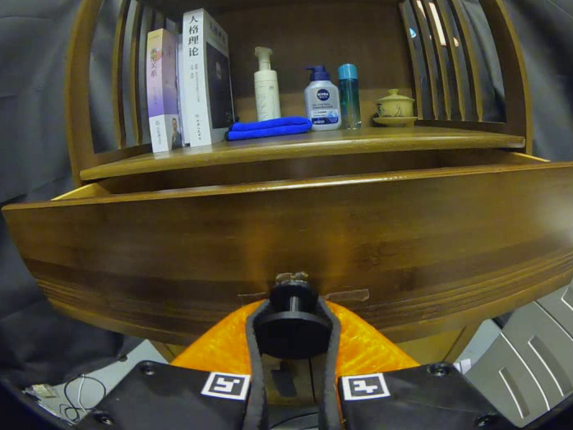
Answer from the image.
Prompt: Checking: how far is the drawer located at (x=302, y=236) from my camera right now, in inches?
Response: Around 5.5 inches

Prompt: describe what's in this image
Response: A gripper with orange fingers is at the front of a partly open wooden drawer, below a shelf with books, bottles, a blue cloth and a small lidded pot.

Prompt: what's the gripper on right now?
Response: It's at the dark round knob on the front of the wooden drawer.

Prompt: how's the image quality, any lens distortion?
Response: Fairly clear, with strong fisheye distortion

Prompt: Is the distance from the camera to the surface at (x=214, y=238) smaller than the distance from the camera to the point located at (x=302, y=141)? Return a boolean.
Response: True

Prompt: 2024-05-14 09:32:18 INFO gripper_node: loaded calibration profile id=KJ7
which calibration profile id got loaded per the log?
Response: The loaded calibration profile id is KJ7.

